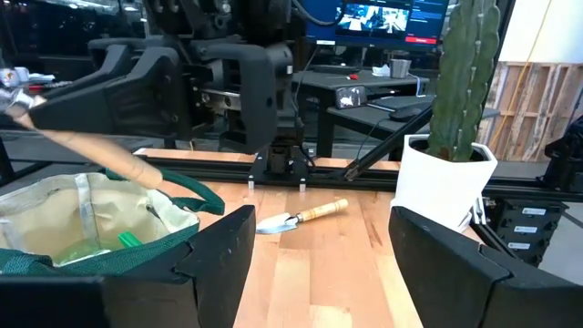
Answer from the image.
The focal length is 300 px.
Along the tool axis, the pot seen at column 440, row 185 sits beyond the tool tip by 31.3 cm.
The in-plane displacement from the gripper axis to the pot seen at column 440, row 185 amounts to 21.0 cm right and 12.3 cm down.
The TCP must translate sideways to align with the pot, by 21.0 cm right.
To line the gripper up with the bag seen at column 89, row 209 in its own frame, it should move 22.5 cm left and 9.1 cm down.
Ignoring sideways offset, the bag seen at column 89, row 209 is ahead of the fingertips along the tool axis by 17.5 cm.
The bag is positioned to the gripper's left.
